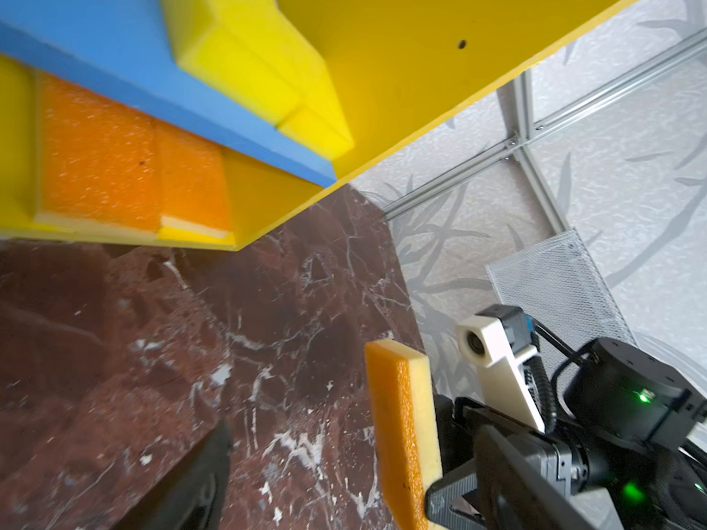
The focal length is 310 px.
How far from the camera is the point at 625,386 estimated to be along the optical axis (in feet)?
0.75

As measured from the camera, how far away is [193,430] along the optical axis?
23.7 centimetres

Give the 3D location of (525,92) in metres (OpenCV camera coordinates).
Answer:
(0.334, -0.313, 0.608)

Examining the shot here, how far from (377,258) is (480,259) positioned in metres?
0.29

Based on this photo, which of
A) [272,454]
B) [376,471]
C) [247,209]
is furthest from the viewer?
[376,471]

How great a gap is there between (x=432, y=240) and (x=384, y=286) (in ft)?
0.88

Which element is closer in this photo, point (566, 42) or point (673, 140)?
point (566, 42)

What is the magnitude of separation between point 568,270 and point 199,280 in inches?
26.77

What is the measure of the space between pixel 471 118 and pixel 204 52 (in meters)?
0.67

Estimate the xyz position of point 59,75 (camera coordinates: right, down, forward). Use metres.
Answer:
(-0.103, -0.062, 0.109)

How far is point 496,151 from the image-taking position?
30.85 inches

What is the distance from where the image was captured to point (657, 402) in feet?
0.72

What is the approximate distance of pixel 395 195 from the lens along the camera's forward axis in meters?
0.89

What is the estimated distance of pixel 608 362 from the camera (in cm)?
23.9

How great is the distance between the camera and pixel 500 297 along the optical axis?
653 millimetres

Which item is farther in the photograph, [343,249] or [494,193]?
[494,193]

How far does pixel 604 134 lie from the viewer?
0.70 m

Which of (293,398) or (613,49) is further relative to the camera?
(613,49)

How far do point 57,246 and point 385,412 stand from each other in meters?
0.24

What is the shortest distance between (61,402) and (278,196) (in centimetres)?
20.8

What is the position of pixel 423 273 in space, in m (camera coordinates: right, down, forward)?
(0.194, 0.022, 0.861)

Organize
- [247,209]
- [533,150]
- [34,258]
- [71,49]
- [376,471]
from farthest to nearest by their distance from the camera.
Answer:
[533,150]
[376,471]
[247,209]
[34,258]
[71,49]

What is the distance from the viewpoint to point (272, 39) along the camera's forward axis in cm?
18.5
